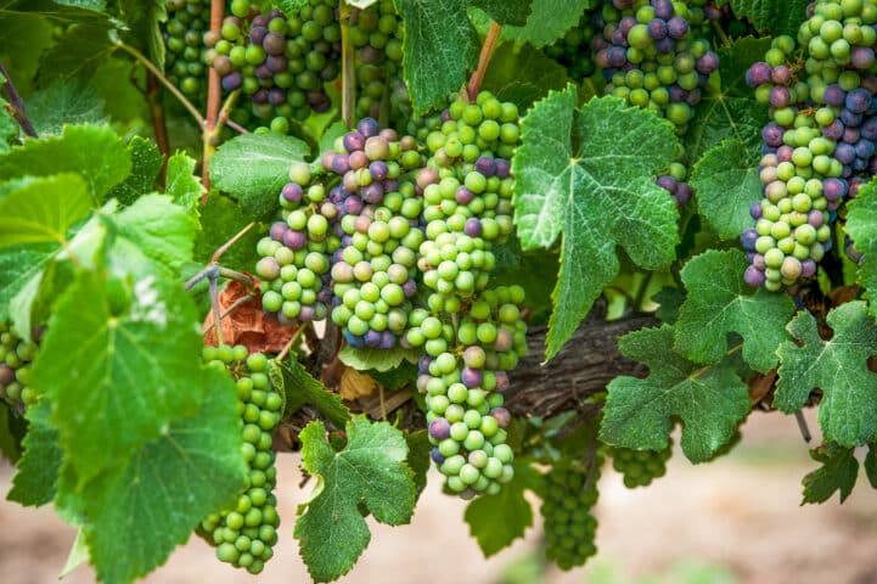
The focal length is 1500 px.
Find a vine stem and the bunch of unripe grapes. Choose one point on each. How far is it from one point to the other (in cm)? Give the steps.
Vine stem: pixel (163, 80), depth ≈ 95.8 cm
Bunch of unripe grapes: pixel (257, 497), depth ≈ 81.8 cm
Difference across the image ≈ 25.8 cm
Depth difference = 95.8 - 81.8 = 14.0 cm
Distance = sqrt(difference across the image^2 + depth difference^2) = sqrt(25.8^2 + 14.0^2) = 29.4 cm
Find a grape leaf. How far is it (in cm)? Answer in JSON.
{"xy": [592, 197], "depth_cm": 82.1}
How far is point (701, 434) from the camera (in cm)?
89.5
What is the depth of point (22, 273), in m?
0.747
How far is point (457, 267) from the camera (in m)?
0.805
